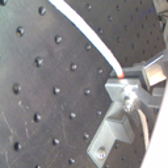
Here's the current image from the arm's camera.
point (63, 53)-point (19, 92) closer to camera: Point (19, 92).
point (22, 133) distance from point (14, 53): 1.9 inches.
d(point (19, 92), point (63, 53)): 1.9 inches.
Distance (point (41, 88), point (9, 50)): 1.4 inches.
